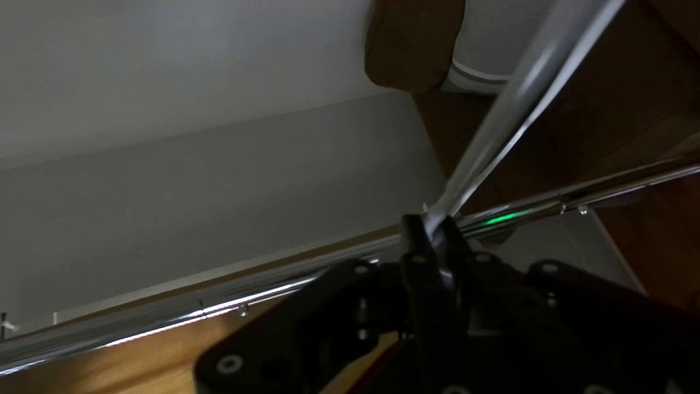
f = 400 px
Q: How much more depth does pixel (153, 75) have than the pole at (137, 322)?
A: 44.9 inches
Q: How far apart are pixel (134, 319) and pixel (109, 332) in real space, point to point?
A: 0.8 inches
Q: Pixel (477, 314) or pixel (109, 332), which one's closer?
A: Pixel (477, 314)
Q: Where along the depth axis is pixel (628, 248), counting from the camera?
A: 65.2 inches
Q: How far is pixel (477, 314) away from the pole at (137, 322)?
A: 11.7 inches
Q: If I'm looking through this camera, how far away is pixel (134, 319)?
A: 12.6 inches
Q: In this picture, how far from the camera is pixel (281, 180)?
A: 65.7 inches
